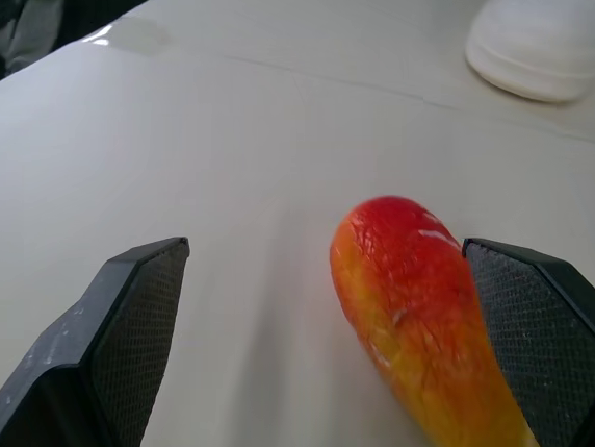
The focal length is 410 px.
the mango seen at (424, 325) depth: 133 millimeters
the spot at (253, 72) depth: 326 millimeters
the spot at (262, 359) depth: 156 millimeters
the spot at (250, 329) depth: 164 millimeters
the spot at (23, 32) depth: 602 millimeters
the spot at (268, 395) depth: 147 millimeters
